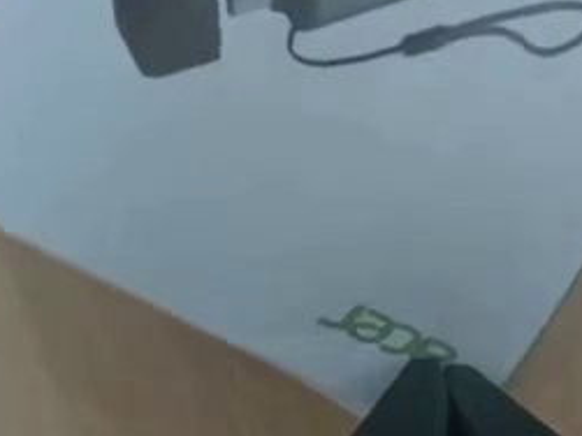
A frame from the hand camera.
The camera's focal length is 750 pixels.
### Could you estimate how far the spot at column 478, row 186 is from the camera?
9.2cm

### How far away from the viewer does the box located at column 353, row 117 sit?
9.0cm

### Depth of the spot at column 154, row 144 from the viewer?
9.0cm

### What's the camera depth reading for the spot at column 529, row 124?
9.1cm

### How far is the spot at column 260, row 121 to the box located at column 353, row 117?
1.1cm

